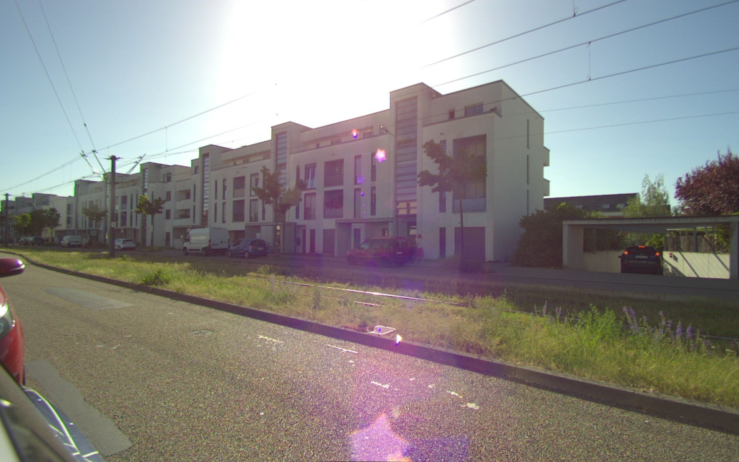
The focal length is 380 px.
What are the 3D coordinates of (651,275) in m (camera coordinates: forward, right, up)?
(16.68, 12.48, -1.95)

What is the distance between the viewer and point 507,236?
89.4 feet

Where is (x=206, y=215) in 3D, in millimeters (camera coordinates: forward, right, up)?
(50020, -20470, 1766)

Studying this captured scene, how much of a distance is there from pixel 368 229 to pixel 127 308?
2559cm

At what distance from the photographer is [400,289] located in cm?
1177

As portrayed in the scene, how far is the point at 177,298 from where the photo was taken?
886 cm

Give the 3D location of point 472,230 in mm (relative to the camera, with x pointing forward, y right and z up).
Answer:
(26486, 7501, -81)

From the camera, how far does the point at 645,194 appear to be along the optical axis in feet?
165

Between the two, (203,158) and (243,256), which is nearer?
(243,256)

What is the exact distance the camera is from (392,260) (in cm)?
2127

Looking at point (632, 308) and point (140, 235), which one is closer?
point (632, 308)

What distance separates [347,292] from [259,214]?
33.4 metres

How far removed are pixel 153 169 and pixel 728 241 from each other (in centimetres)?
6720

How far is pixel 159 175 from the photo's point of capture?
6185 centimetres

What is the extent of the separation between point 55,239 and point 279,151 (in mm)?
66562

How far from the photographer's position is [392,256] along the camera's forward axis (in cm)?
2134

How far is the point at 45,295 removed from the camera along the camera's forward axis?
979 cm

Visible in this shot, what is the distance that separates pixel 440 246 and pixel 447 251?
762 millimetres

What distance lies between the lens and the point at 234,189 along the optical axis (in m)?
46.0

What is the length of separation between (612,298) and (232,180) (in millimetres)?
42725

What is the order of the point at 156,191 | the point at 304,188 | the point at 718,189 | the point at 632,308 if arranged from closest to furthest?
the point at 632,308 → the point at 718,189 → the point at 304,188 → the point at 156,191

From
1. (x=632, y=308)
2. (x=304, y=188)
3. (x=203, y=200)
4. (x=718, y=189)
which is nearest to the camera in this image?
(x=632, y=308)

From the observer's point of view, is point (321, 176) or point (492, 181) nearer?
point (492, 181)
